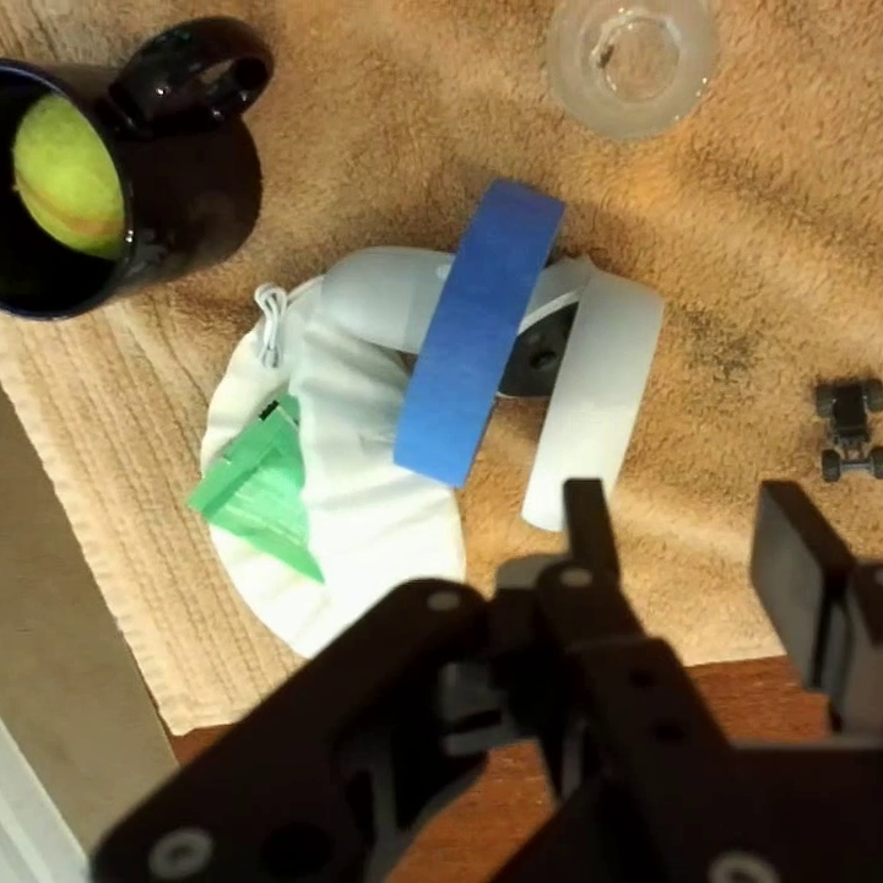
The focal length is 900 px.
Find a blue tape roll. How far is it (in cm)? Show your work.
Location: (503, 249)
Opposite edges: (421, 473), (526, 188)
Size in the image = sqrt((526 - 421)**2 + (473 - 188)**2) = 304 px
True size ~ 10.6 cm
Distance = focal length * true size / size in the image = 900 * 10.6 / 304 = 31.4 cm
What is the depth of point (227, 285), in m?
0.387
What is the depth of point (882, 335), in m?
0.343
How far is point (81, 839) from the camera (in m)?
1.667
